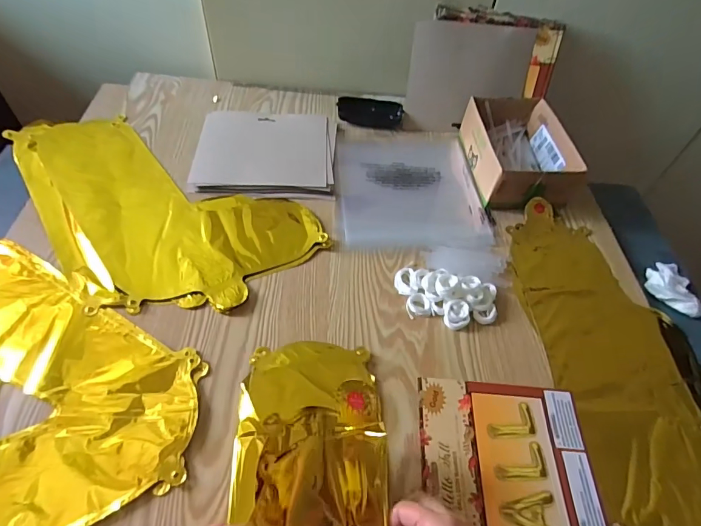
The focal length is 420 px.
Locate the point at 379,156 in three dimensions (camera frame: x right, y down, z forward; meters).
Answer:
(0.048, -0.172, 0.686)

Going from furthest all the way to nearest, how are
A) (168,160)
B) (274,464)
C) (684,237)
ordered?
(684,237) > (168,160) > (274,464)

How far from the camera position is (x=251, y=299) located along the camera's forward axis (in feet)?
1.631

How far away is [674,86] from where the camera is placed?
82.3cm

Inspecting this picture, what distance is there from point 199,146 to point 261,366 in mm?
381

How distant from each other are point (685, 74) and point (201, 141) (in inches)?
35.19

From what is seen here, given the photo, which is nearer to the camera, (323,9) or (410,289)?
(410,289)

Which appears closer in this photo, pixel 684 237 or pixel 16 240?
pixel 16 240

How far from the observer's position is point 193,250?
0.532m

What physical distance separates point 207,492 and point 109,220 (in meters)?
0.367

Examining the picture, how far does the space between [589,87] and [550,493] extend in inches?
33.00

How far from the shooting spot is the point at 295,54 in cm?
77.7

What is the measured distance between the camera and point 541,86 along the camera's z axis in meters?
0.723

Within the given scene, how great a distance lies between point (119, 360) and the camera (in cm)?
43.1

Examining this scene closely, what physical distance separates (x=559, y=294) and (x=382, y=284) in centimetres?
22.2

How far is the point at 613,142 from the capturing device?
0.921m

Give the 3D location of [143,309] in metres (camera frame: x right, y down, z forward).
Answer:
(-0.234, 0.053, 0.479)

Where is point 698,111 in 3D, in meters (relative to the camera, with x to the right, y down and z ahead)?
(0.685, -0.299, 0.833)

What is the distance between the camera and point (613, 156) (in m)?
0.936

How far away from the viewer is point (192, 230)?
1.817ft

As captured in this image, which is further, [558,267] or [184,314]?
[558,267]

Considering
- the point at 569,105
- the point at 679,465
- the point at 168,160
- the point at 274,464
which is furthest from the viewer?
the point at 569,105

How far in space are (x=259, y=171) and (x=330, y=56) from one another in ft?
1.000
